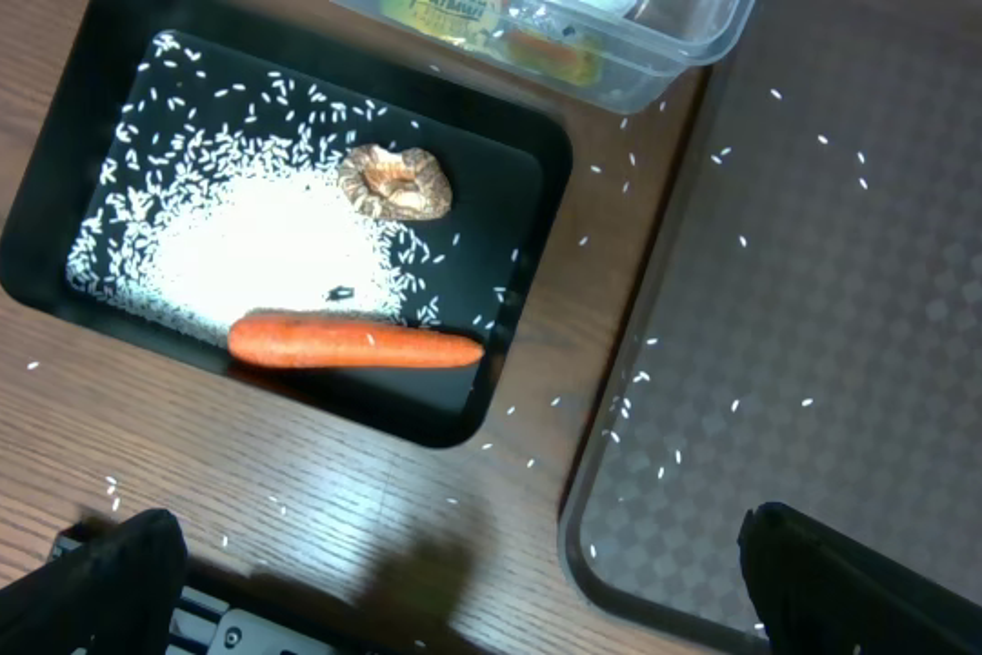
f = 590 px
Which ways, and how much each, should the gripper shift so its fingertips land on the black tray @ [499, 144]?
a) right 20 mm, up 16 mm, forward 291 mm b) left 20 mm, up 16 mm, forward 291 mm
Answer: a
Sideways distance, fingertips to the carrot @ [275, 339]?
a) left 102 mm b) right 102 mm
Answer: a
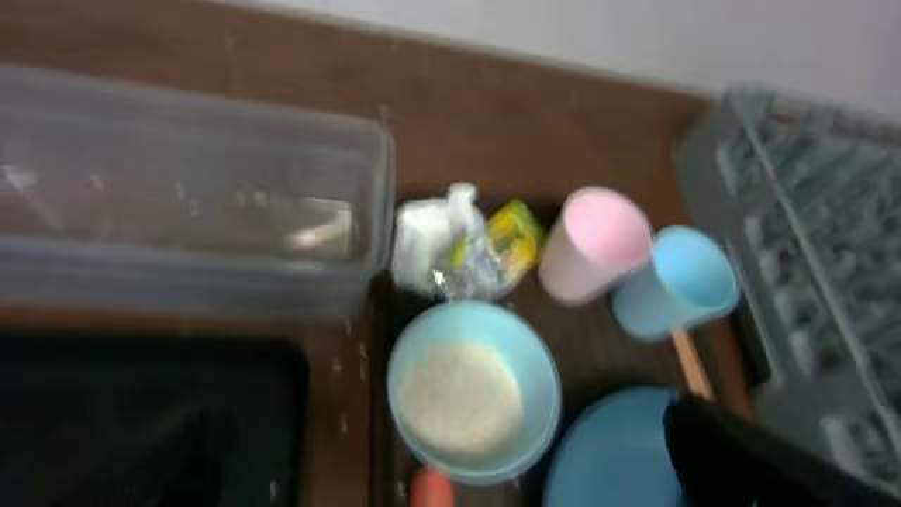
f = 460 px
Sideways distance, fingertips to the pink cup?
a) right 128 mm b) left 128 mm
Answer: a
